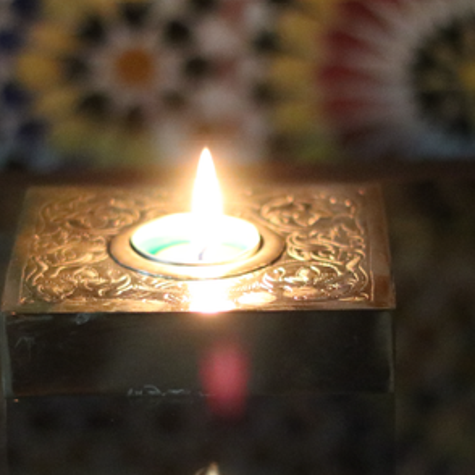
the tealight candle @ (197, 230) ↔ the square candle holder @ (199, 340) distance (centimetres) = 5.2
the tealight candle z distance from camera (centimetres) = 50.0
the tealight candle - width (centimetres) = 3.6
